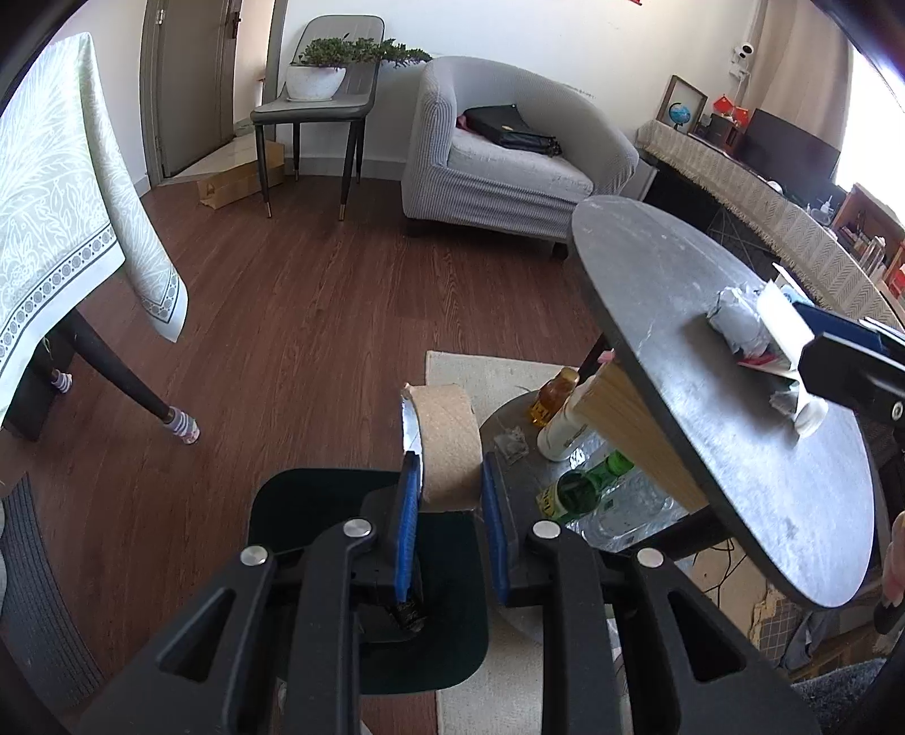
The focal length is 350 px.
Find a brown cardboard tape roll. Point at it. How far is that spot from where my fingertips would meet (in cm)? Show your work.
Where the fingertips would meet: at (448, 465), depth ≈ 13.1 cm
Brown cardboard tape roll: at (441, 411), depth ≈ 12.0 cm
Forward = object depth - fingertip depth = 12.0 - 13.1 = -1.1 cm
Right of the fingertips ≈ -0.3 cm
Down from the fingertips ≈ -2.2 cm
Straight-line distance = sqrt(forward^2 + right^2 + down^2) = sqrt((-1.1)^2 + (-0.3)^2 + (-2.2)^2) = 2.5 cm
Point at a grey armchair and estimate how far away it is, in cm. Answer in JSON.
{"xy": [460, 180], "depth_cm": 91.1}
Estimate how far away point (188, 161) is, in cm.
139.5
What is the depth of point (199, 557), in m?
0.430
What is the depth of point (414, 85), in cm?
107.8
